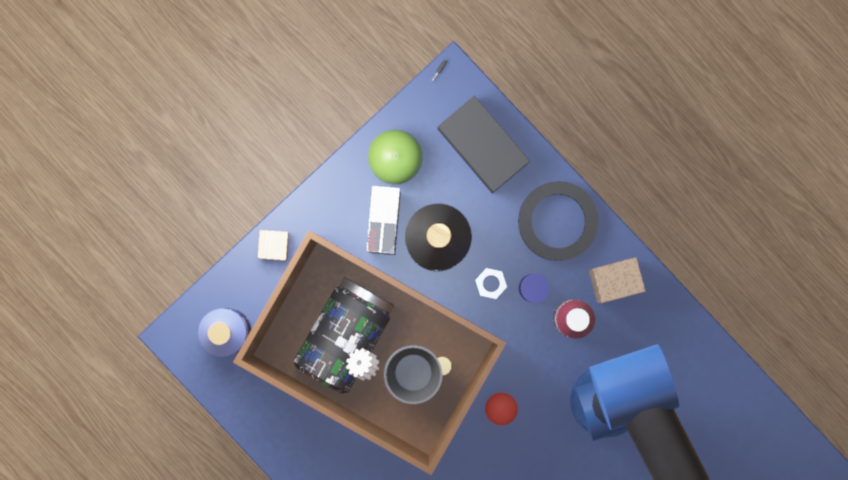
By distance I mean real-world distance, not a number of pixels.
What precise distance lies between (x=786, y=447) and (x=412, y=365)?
0.539m

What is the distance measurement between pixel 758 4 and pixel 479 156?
88.0 centimetres

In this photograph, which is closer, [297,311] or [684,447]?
[684,447]

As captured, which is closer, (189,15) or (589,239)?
(589,239)

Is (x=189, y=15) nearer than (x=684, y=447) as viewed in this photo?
No

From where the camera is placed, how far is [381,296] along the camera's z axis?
10.745 ft

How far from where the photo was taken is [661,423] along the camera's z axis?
2.631m

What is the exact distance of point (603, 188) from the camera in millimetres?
3890

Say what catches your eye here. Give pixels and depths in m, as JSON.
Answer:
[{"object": "nut", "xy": [498, 290], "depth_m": 3.258}, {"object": "cube", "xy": [273, 245], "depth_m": 3.241}]

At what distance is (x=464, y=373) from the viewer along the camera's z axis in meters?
3.273

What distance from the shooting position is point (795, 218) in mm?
3889

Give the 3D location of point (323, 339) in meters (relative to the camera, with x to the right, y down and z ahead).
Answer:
(-0.138, 0.137, 3.191)

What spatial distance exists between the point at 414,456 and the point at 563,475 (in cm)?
28.0

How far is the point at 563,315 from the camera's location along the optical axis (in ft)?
10.392

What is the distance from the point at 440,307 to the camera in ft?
10.033

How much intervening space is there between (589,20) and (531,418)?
88.6cm

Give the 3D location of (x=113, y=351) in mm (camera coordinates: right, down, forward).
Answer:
(-519, 186, 3885)

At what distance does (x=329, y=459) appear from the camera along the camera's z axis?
327.3 centimetres
